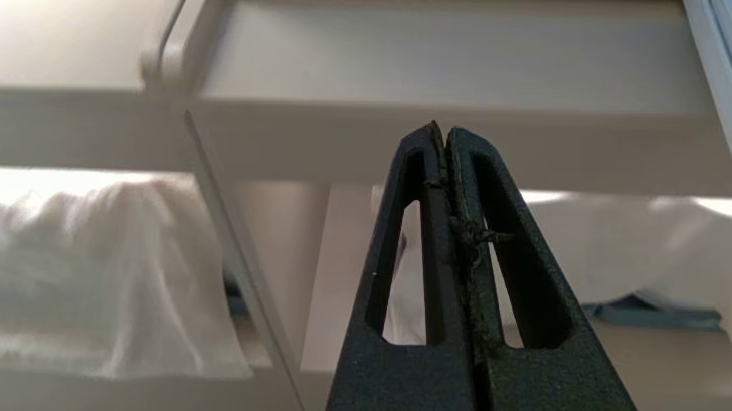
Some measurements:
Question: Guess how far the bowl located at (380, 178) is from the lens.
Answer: Not found.

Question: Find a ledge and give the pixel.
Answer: (449, 51)

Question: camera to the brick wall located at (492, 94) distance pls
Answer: Brick wall not visible.

